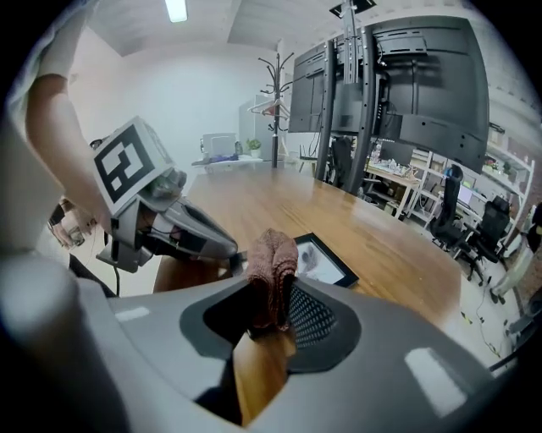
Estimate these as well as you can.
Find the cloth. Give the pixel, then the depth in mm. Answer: (272, 269), 98 millimetres
